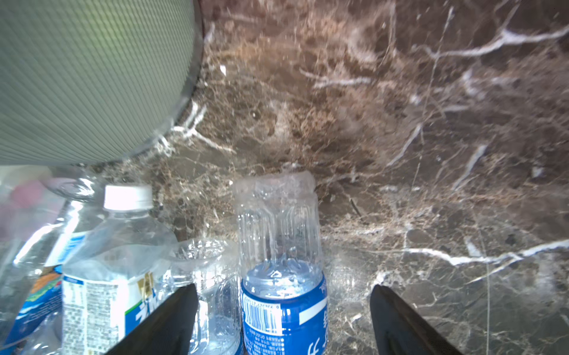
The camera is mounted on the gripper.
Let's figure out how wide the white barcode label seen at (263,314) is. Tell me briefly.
1.9 cm, roughly.
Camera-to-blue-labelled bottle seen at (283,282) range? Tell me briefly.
Around 13.1 cm.
